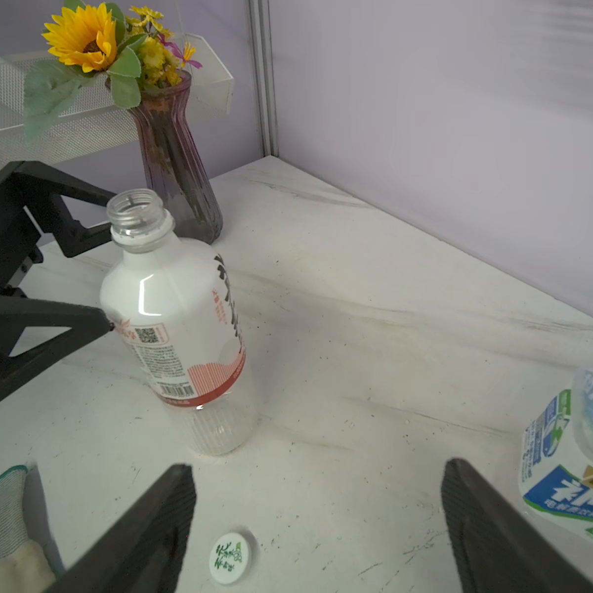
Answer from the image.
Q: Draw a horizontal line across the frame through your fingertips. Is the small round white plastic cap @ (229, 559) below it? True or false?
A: True
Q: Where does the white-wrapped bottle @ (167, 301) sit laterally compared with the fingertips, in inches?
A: Left: 3.3 inches
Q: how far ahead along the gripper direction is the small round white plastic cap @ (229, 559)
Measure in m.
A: 0.074 meters
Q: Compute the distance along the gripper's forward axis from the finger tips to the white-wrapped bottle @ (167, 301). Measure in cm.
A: 9.8 centimeters
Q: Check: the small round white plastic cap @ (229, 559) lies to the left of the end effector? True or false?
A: True
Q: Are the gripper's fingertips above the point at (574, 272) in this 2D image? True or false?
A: False
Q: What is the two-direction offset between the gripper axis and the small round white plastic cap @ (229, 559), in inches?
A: Left: 2.5 inches, then down: 7.4 inches
